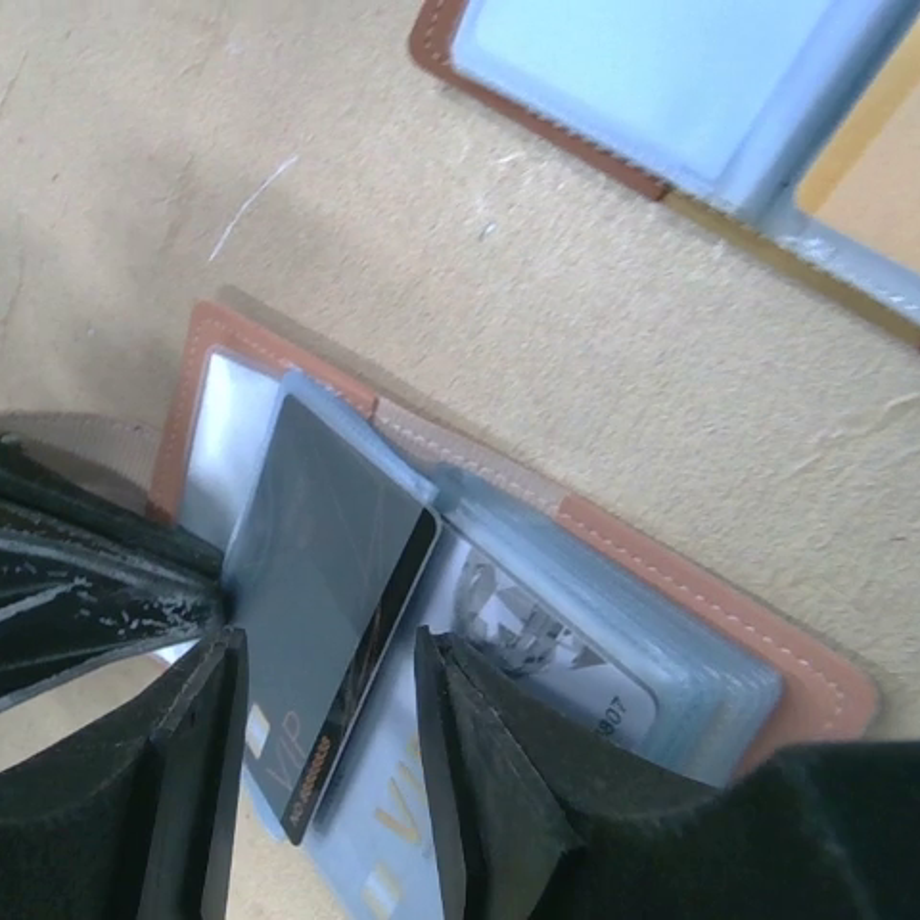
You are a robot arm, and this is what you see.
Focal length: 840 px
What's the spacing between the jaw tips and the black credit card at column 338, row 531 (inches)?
1.1 inches

